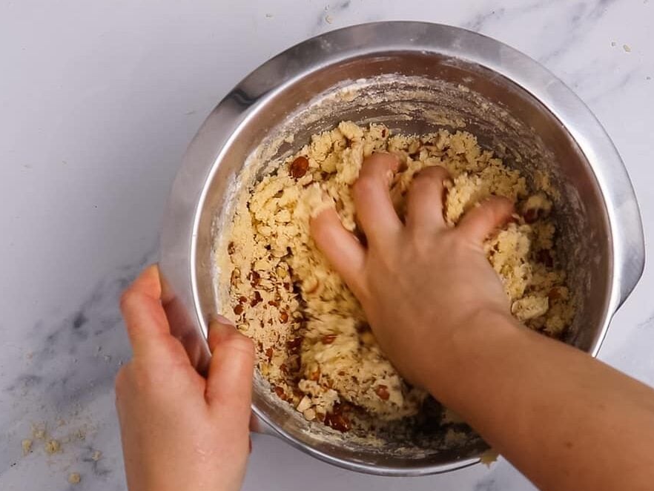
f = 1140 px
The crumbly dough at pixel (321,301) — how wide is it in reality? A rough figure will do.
around 18cm
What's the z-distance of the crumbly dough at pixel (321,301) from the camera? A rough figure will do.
around 63cm
